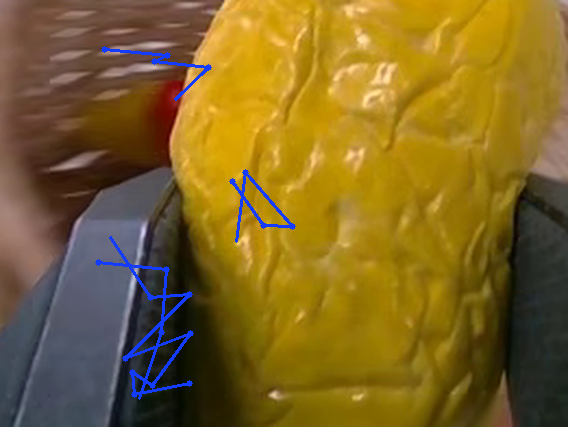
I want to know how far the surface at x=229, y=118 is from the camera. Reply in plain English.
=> The surface at x=229, y=118 is at a depth of 8.7 cm.
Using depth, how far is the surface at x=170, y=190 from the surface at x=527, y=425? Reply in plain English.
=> The surface at x=527, y=425 lies at a distance from the surface at x=170, y=190 of about 4.2 cm.
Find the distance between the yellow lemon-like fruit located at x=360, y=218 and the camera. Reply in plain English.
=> The camera is separated from the yellow lemon-like fruit located at x=360, y=218 by 8.2 cm.
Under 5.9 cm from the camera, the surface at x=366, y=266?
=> no
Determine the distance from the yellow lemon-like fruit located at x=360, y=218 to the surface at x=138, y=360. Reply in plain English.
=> The real-world distance between the yellow lemon-like fruit located at x=360, y=218 and the surface at x=138, y=360 is approximately 2.6 cm.
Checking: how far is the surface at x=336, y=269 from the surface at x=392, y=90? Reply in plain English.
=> The Euclidean distance from the surface at x=336, y=269 to the surface at x=392, y=90 measures 1.9 cm.
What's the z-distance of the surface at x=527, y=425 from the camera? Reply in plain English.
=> The camera sees the surface at x=527, y=425 at a depth of 8.4 cm.
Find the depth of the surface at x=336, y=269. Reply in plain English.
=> The surface at x=336, y=269 sits 8.1 cm from the camera.
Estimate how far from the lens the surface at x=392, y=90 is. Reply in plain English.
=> Along the camera's viewing axis, the surface at x=392, y=90 is 8.5 cm out.
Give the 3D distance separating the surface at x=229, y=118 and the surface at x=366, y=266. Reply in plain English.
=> The surface at x=229, y=118 and the surface at x=366, y=266 are 2.1 cm apart.
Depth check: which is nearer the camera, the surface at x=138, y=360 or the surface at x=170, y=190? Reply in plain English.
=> Comparing the surface at x=138, y=360 with the surface at x=170, y=190, the nearer to the camera is the surface at x=138, y=360.
